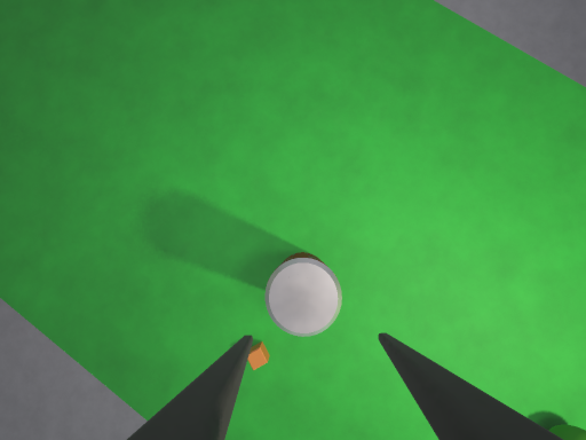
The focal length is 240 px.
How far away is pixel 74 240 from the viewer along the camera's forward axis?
34.1 centimetres

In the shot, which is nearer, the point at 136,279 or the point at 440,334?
the point at 440,334

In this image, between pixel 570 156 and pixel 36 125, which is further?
pixel 36 125

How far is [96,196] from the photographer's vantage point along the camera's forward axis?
346 millimetres

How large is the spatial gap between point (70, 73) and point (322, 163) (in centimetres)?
40.4

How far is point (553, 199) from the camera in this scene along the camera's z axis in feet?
1.054

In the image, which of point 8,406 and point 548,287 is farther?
point 8,406

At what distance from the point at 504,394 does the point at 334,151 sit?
0.377m

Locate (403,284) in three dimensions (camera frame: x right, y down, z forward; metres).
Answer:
(0.146, 0.085, 0.319)

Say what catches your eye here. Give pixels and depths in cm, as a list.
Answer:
- block [258,355]: 29.7 cm
- can [303,296]: 20.3 cm

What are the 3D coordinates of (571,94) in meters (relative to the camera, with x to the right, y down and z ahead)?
(0.385, -0.173, 0.333)

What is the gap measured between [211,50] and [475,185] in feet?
1.388

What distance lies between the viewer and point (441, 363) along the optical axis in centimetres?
30.8

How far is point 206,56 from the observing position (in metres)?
0.359

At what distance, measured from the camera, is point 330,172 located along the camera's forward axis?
1.103ft

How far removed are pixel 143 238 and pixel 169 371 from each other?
181 mm

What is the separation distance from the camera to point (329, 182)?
33.5cm

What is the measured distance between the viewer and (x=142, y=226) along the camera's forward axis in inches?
13.35
